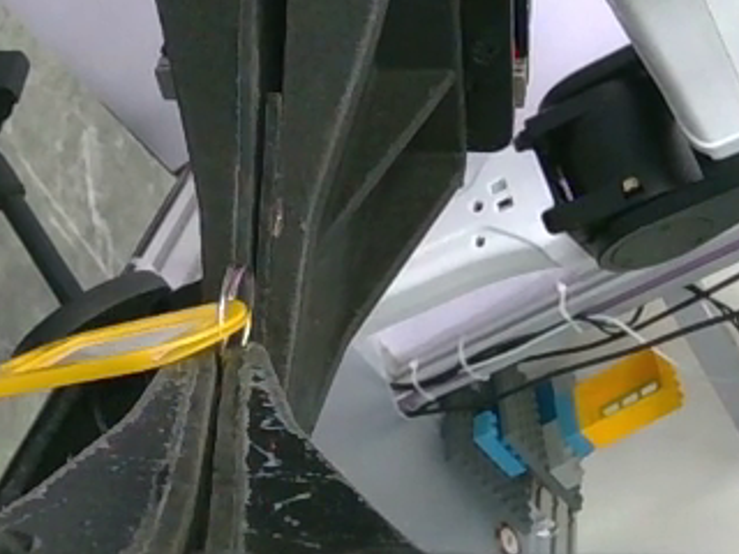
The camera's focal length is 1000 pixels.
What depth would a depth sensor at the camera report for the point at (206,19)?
15.5 cm

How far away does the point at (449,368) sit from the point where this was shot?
94.7 cm

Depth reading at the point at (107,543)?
7.4 cm

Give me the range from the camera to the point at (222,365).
13.1 cm

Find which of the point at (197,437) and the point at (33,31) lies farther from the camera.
the point at (33,31)

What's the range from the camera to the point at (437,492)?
94.3 cm

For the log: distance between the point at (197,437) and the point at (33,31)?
80.2 cm

